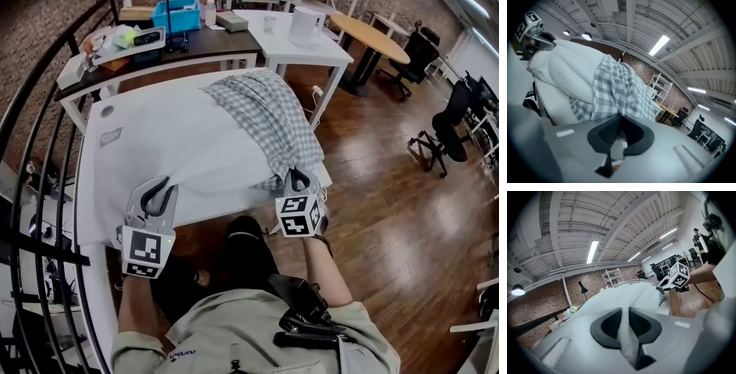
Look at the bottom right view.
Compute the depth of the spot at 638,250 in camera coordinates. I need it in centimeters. It's 404.5 centimeters away.
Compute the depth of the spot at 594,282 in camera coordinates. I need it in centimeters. It's 282.9 centimeters away.
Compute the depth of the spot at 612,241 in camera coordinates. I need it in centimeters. It's 228.9 centimeters away.
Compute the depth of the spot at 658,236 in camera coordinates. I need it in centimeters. It's 279.6 centimeters away.
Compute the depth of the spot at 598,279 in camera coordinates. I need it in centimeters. It's 304.9 centimeters away.
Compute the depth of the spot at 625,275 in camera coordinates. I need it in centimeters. It's 459.1 centimeters away.
